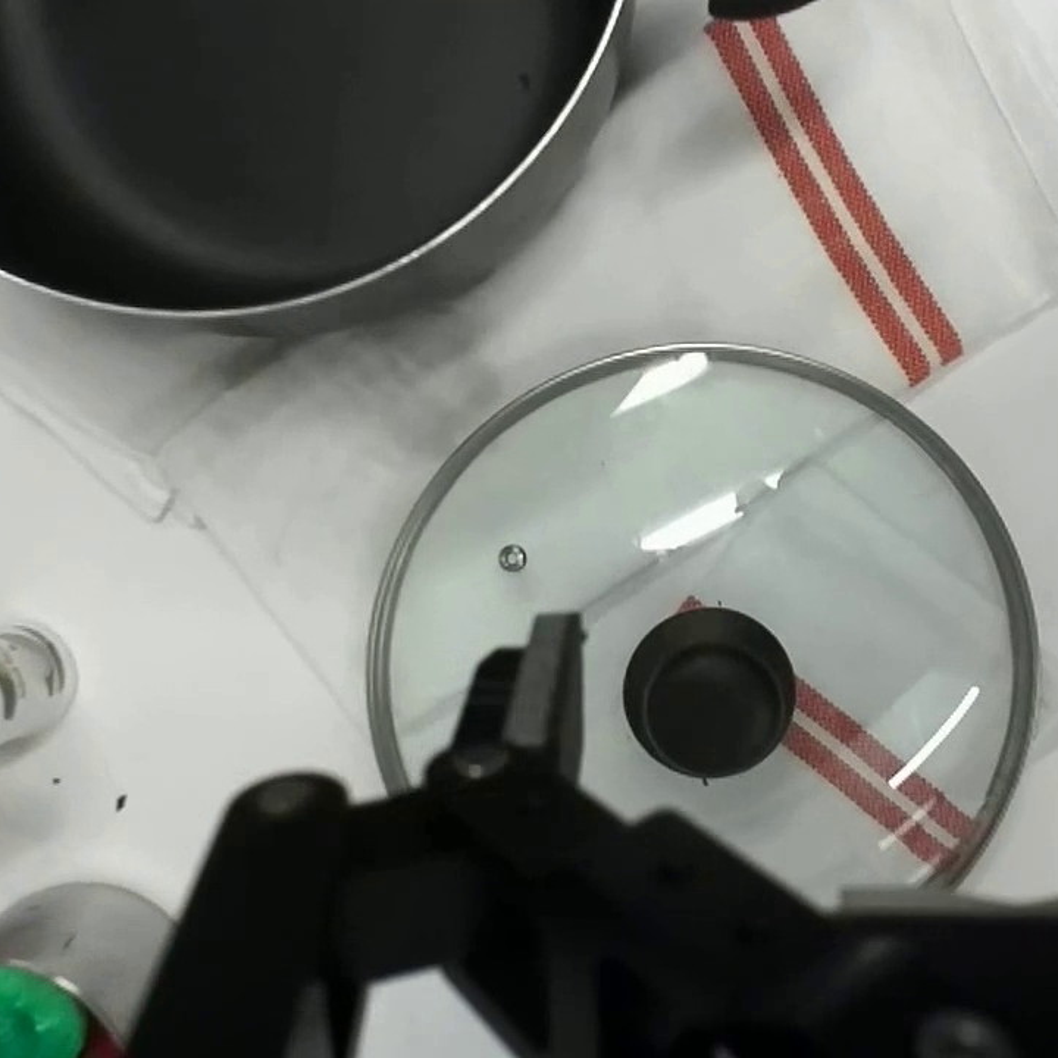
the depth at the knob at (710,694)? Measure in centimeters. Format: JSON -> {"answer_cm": 36.7}
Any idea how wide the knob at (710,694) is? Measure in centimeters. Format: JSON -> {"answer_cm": 6.0}
